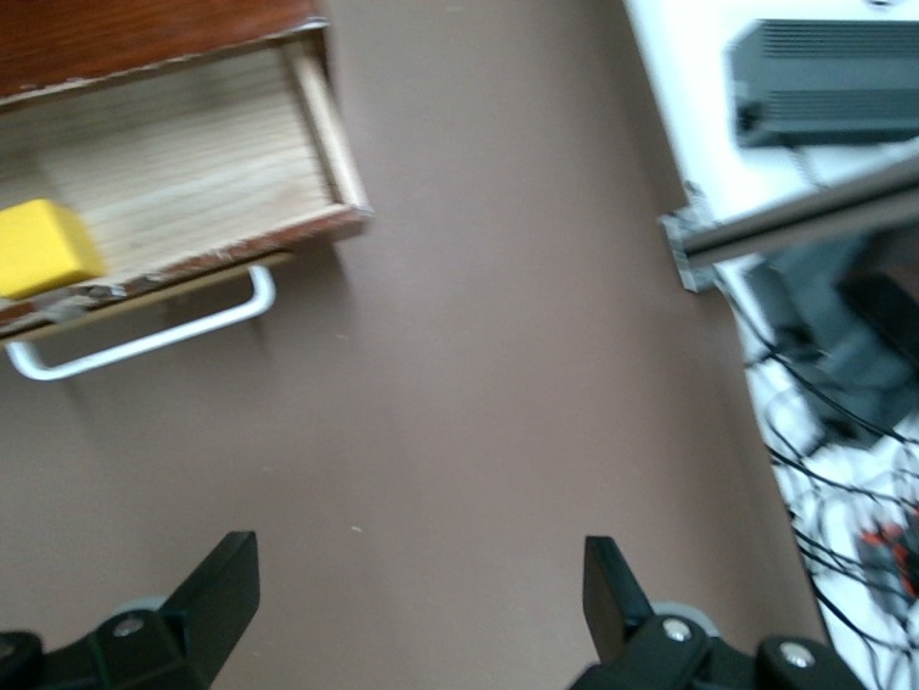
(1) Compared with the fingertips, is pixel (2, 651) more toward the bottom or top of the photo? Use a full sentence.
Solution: Pixel (2, 651) is closer to the bottom edge than the fingertips.
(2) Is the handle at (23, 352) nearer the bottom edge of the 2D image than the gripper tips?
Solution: No.
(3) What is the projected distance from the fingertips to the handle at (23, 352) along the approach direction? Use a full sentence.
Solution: The remaining forward travel before the fingers are even with the handle at (23, 352) is 8.6 in.
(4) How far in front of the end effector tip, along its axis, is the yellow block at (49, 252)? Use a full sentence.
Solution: The approach-axis offset between the TCP and the yellow block at (49, 252) is 7.4 in.
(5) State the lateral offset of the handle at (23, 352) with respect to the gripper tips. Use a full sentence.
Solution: To line the gripper up with the handle at (23, 352), it needs to move 11.3 in to the left.
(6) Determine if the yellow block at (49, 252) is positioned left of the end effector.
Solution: yes
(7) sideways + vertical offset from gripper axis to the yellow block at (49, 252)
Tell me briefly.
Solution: You'd move 9.5 in to the left and 3.8 in up.
